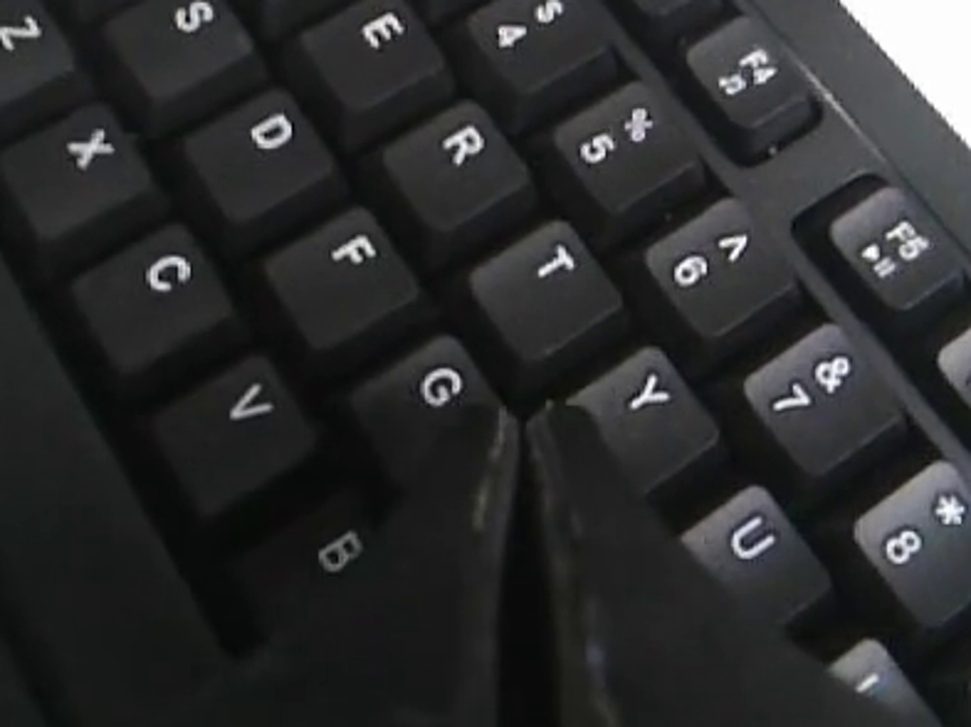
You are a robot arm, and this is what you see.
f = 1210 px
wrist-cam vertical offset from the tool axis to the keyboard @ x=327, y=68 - 3.9cm up
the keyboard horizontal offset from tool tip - 2.3cm left
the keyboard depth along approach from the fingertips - 4.7cm
